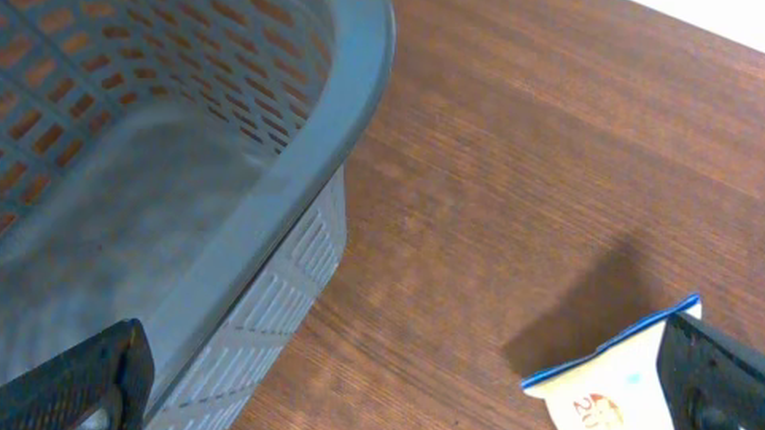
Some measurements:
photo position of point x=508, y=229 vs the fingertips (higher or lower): higher
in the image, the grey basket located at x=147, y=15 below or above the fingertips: above
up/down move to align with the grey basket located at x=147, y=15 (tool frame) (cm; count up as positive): 1.0
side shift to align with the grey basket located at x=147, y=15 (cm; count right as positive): -17.4
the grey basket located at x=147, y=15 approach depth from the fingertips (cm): 27.7
